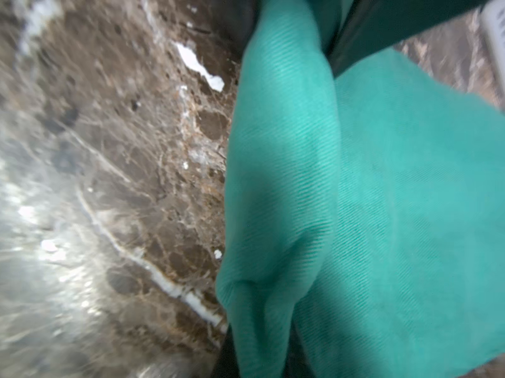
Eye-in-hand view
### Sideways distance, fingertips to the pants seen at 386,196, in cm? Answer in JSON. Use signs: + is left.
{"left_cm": -7.7}

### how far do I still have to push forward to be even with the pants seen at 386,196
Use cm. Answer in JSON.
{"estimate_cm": 5.4}

